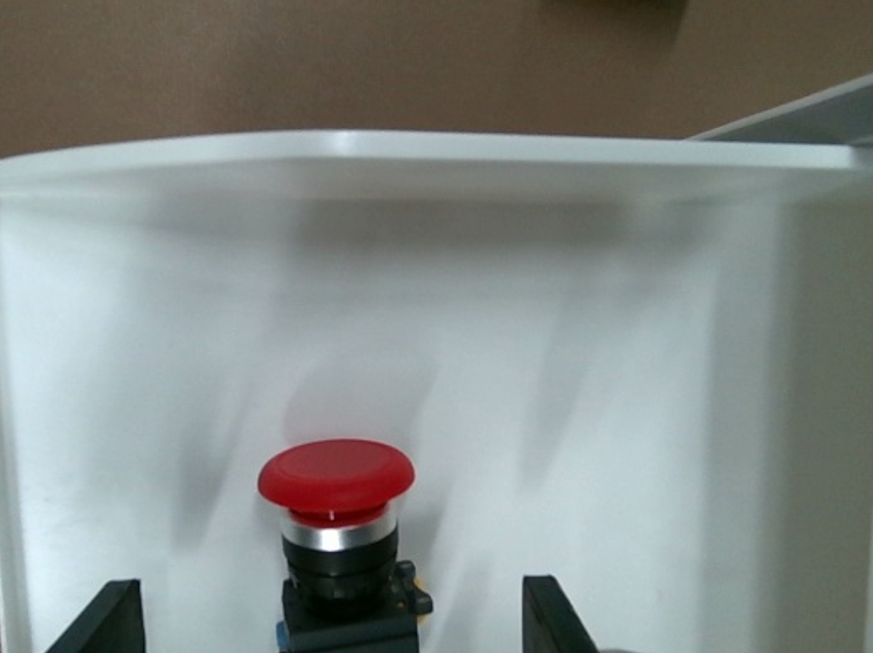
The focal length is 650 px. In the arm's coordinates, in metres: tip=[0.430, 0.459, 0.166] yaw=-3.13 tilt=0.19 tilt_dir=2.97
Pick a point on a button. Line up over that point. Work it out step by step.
Button: at (340, 594)
Where the gripper would land: (332, 588)
Error right in the image ~ 0.001 m
Error up in the image ~ 0.001 m
Image right, in the arm's axes = (cos(yaw), sin(yaw)) = (cos(-3.13), sin(-3.13)) = (-1.000, -0.012)
Image up, in the arm's axes = (-sin(yaw), cos(yaw)) = (0.012, -1.000)
Move = error right * image right + error up * image up = 0.001 * (-1.000, -0.012) + 0.001 * (0.012, -1.000) = (-0.001, -0.001) m
Goal = tip + move = (0.430, 0.459) + (-0.001, -0.001) = (0.429, 0.458) m
Length of the move = sqrt((-0.001)**2 + (-0.001)**2) = 0.001 m
Lined up before the move (within 0.02 m)? 0.001 < 0.02, so yes
